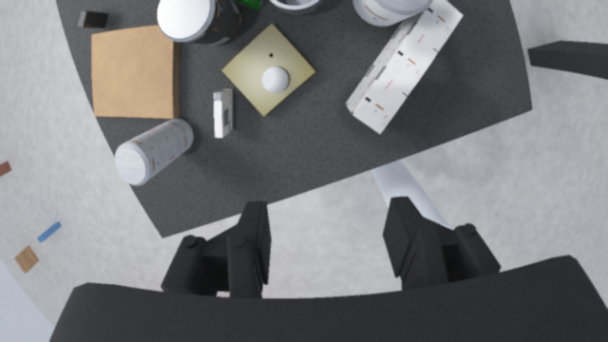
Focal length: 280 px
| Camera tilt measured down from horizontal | 68 degrees |
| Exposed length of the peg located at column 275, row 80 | 0.8 centimetres |
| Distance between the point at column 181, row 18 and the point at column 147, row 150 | 14.8 centimetres |
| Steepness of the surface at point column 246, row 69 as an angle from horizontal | 0 degrees |
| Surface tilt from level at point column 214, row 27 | 90 degrees |
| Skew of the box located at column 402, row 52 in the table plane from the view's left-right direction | 57 degrees |
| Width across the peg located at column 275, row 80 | 3.4 centimetres |
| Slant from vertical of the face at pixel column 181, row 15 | 90 degrees |
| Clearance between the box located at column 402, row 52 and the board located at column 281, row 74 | 5.8 centimetres |
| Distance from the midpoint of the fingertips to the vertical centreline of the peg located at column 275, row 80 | 6.7 centimetres |
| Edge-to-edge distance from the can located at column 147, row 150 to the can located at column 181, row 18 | 12.0 centimetres |
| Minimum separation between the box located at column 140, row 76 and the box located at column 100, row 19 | 0.9 centimetres |
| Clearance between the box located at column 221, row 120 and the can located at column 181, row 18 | 6.2 centimetres |
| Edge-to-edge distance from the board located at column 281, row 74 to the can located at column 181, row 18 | 2.1 centimetres |
